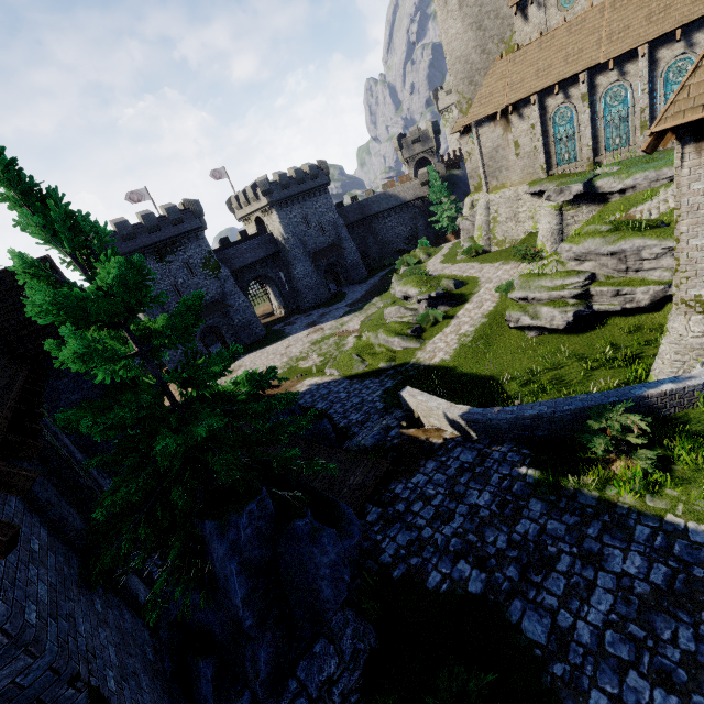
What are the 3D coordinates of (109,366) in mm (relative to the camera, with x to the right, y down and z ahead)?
(-4269, 261, 6195)

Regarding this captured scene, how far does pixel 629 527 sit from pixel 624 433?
1.98 m

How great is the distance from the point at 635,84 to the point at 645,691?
29.6m

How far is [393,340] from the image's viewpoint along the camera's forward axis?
21.0 m

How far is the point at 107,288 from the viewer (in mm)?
5961

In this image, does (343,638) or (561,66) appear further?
(561,66)

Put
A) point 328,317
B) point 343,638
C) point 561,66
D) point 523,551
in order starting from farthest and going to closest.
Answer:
point 328,317
point 561,66
point 523,551
point 343,638

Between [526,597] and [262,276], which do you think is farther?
[262,276]

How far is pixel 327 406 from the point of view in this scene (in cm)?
1848

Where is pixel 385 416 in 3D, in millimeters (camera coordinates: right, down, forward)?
(1395, 2676, 14641)

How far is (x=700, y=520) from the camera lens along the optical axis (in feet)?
20.7

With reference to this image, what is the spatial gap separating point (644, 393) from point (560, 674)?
627cm

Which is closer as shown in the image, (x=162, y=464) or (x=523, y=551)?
(x=162, y=464)

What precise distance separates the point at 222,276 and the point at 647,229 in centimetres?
3903

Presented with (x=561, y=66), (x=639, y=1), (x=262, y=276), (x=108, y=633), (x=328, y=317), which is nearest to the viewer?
(x=108, y=633)

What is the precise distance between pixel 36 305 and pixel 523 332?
18510 mm

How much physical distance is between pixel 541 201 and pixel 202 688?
31147mm

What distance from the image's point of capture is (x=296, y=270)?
48.5 m

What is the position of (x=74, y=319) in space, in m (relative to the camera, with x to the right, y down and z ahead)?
(-4.64, -0.54, 5.88)

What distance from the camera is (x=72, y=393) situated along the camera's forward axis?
13.3 m

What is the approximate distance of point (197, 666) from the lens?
5.85m

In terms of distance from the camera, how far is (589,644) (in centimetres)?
562

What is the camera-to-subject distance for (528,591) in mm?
6426
